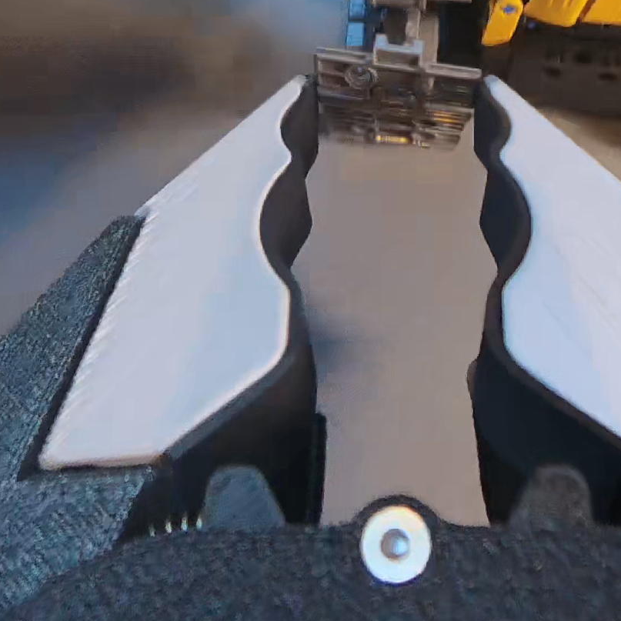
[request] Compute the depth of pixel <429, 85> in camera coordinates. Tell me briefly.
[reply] Around 0.136m.
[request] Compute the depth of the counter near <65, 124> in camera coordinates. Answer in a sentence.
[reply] It's about 0.196m away.
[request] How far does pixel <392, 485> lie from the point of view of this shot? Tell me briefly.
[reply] Roughly 0.176m from the viewpoint.
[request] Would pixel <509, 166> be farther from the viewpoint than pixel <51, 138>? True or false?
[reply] false
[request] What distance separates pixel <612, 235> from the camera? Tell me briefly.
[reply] 0.084m, roughly.
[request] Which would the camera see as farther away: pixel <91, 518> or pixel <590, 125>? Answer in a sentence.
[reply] Pixel <590, 125>, it's more distant.
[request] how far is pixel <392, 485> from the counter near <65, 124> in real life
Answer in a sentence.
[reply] It comes to 0.143m.
